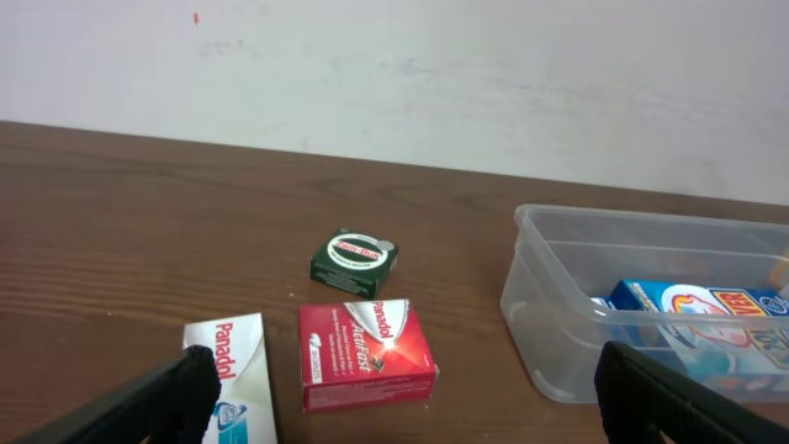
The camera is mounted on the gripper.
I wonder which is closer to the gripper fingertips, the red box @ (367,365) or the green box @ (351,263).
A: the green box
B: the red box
B: the red box
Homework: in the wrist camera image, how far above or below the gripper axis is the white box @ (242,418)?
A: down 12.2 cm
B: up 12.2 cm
A: down 12.2 cm
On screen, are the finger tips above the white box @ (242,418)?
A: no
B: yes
B: yes
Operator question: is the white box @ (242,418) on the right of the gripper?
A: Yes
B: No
B: No
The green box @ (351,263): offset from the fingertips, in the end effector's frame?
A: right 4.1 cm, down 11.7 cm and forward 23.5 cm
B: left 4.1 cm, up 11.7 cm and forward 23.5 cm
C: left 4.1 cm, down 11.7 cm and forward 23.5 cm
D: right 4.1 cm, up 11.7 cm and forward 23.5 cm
C: left 4.1 cm, down 11.7 cm and forward 23.5 cm
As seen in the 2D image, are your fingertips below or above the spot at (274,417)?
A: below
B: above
B: above
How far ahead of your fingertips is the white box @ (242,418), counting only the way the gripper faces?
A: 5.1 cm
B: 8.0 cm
B: 8.0 cm
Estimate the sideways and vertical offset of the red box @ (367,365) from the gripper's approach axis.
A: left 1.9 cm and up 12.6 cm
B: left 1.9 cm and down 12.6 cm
B: left 1.9 cm and down 12.6 cm
